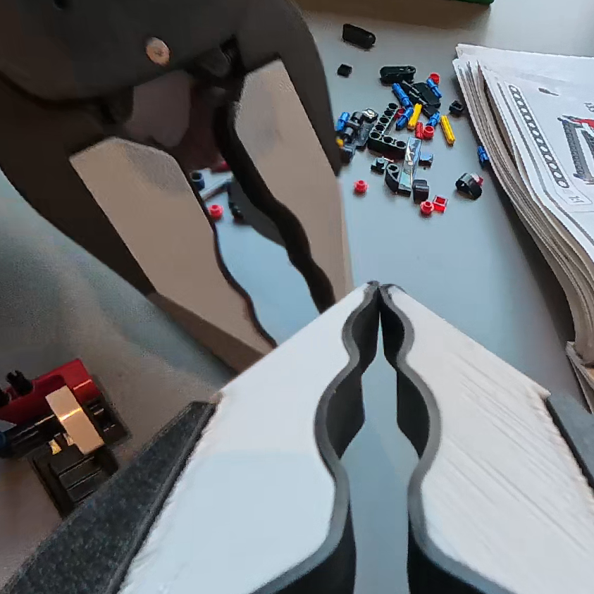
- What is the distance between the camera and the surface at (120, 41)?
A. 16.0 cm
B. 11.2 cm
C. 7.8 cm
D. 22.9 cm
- A
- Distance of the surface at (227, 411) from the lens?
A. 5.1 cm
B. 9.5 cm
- B
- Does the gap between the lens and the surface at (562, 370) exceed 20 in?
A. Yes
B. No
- B
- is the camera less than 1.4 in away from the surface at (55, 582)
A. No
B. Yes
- A
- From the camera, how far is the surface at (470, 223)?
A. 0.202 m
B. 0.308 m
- B
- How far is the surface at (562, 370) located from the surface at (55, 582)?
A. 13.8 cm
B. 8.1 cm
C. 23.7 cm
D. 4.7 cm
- C
